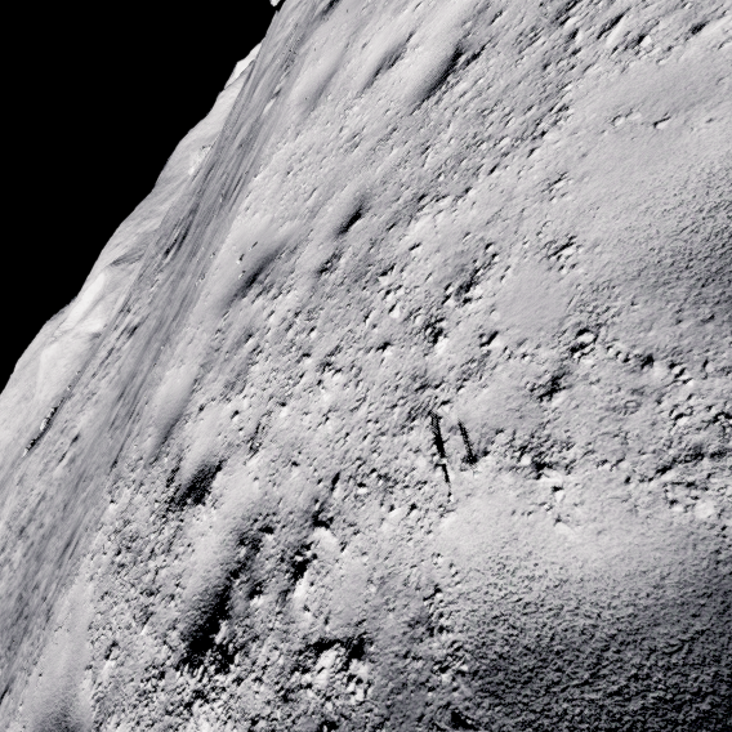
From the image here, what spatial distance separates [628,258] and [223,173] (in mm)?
15209

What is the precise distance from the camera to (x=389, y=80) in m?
3.81

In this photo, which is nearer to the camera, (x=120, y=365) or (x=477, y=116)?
(x=477, y=116)

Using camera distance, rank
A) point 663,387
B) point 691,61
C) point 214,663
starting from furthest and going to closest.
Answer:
point 214,663, point 691,61, point 663,387

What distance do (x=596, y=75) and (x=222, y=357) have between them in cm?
328

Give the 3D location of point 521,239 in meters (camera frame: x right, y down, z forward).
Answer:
(0.68, -0.55, 1.79)

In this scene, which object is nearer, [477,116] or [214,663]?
[214,663]

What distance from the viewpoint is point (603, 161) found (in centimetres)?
166

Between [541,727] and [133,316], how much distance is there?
20809 mm

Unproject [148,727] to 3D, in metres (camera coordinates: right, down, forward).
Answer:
(-1.28, 2.14, 2.42)

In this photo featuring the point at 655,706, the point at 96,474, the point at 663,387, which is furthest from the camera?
the point at 96,474

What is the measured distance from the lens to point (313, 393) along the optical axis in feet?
8.21

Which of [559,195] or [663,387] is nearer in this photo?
[663,387]

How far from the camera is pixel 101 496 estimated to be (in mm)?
5418

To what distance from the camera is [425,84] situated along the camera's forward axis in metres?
3.36

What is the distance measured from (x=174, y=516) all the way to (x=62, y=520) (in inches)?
337

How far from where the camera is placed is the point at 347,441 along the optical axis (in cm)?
211

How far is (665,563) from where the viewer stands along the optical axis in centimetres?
102

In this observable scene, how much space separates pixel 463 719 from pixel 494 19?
4.09 m

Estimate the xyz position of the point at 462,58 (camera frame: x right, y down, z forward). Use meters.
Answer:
(0.72, -2.29, 3.13)

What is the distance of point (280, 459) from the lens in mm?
2493

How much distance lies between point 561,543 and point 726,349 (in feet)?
2.36

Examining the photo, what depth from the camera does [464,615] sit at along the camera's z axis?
4.41 ft
